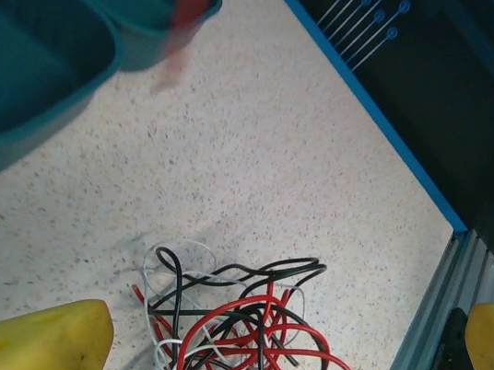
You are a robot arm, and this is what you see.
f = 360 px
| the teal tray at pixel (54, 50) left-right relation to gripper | Left. |
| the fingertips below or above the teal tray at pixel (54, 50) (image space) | Below. |
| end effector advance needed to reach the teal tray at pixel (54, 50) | 23.8 centimetres. |
